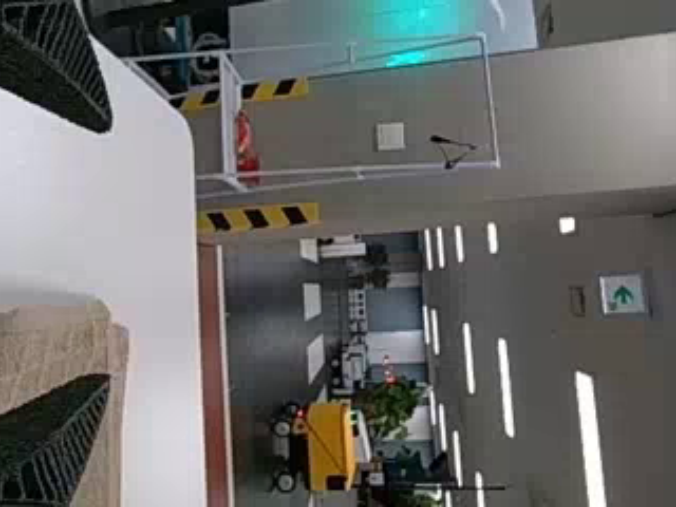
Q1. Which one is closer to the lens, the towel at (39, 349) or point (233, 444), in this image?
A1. The towel at (39, 349).

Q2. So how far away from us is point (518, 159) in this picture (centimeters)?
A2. 211.8 cm.

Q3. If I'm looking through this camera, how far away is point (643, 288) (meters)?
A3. 2.934 m.

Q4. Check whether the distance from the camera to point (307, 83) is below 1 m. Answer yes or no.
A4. No.

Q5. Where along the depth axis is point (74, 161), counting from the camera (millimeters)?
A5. 358 mm.

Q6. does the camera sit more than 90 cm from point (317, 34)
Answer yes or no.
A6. Yes.

